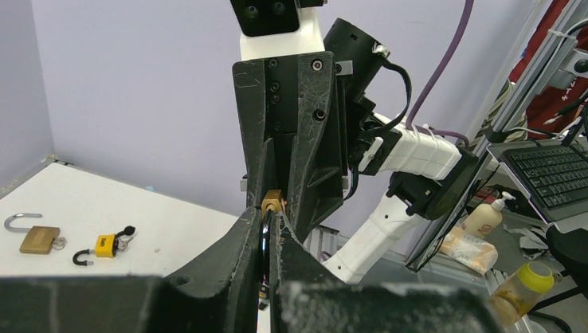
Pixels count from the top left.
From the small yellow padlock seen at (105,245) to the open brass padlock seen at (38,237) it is 14 centimetres.
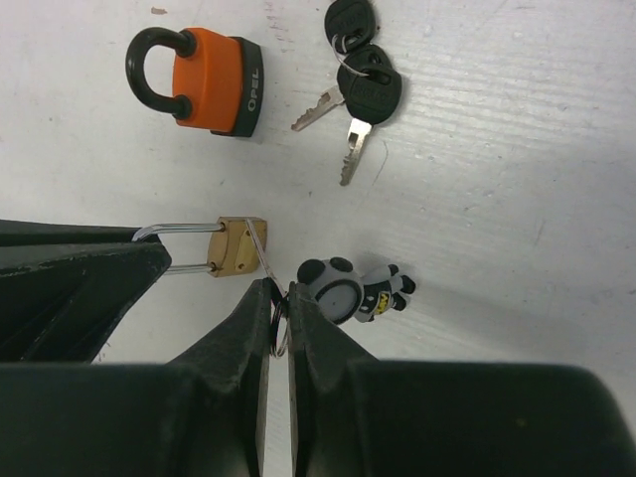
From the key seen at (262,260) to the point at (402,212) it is 8 centimetres.
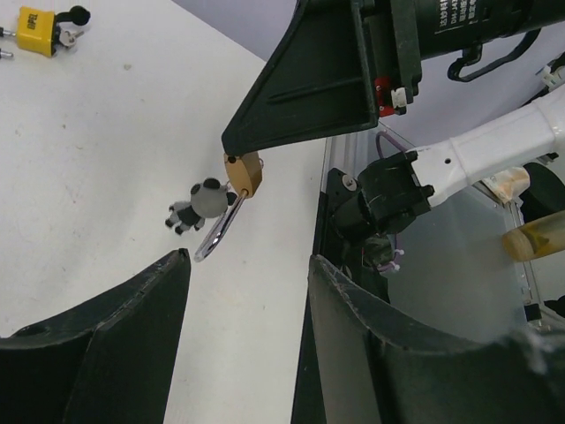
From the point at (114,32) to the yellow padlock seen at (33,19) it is 11 centimetres.
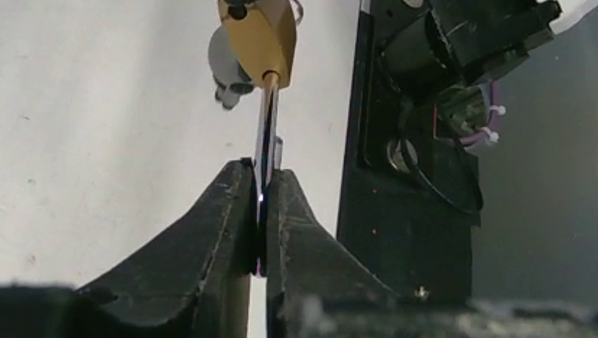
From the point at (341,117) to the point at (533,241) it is 22 centimetres.
